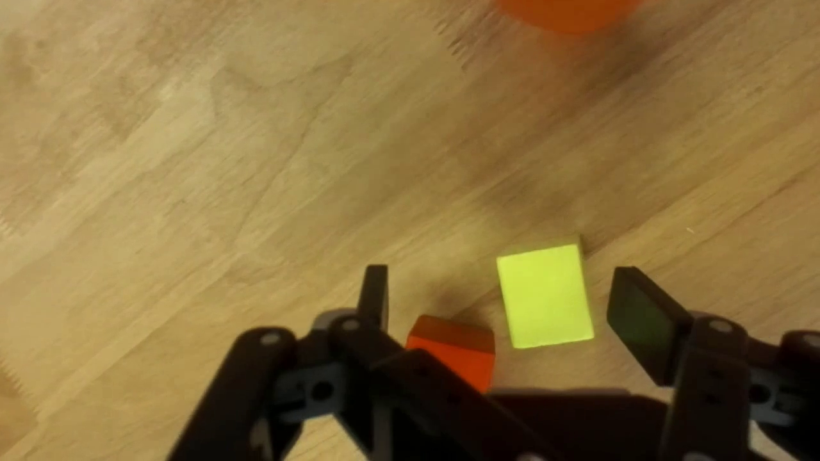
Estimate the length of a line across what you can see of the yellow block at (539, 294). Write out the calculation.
Real size: about 2.9 cm
Edge pixels: (502, 300), (585, 287)
Size in pixels = sqrt((585 - 502)^2 + (300 - 287)^2) = 84 px
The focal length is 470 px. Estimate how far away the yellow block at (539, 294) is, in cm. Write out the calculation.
Depth = focal length * real size / size in pixels = 470 * 2.9 / 84 = 16.2 cm
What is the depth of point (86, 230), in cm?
22.5
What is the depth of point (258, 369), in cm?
10.0
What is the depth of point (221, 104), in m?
0.208
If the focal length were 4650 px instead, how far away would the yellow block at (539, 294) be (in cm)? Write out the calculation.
Depth = focal length * real size / size in pixels = 4650 * 2.9 / 84 = 160.5 cm
